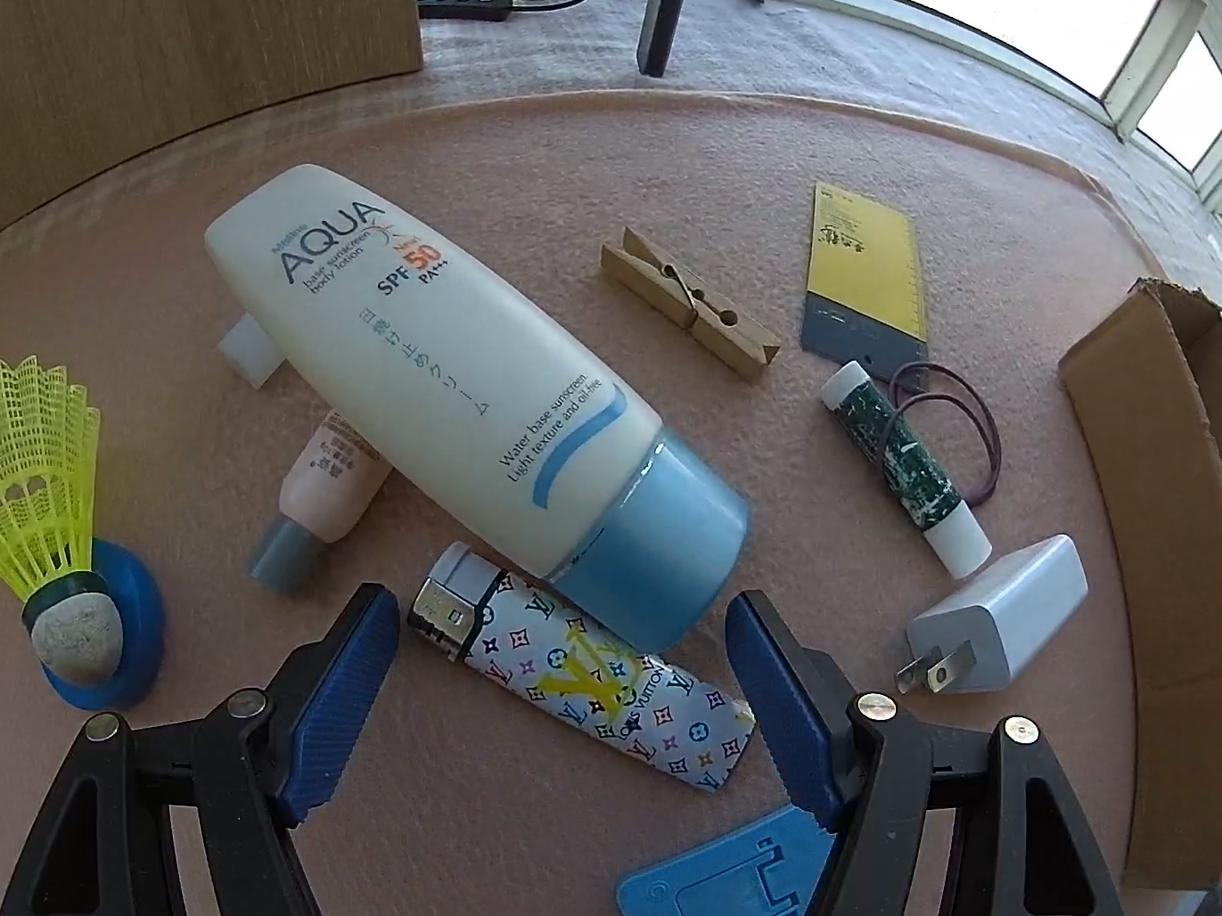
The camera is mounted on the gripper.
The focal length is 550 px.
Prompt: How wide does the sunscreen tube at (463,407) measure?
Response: 4.5 cm

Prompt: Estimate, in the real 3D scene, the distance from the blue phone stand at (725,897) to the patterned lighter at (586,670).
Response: 7.0 cm

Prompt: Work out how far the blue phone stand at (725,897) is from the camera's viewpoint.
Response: 9.3 cm

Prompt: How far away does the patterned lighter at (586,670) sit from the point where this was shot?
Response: 11.0 cm

